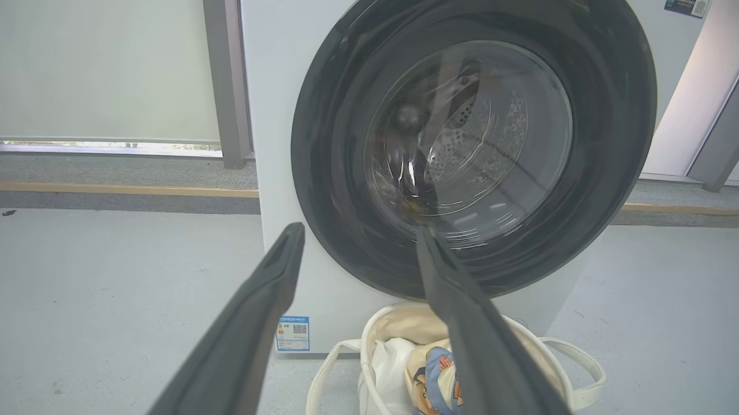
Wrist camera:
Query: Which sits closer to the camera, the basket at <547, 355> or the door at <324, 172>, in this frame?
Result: the door
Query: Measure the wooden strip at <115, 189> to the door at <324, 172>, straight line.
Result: 117.2 centimeters
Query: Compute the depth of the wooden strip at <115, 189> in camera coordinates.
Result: 109.1 centimeters
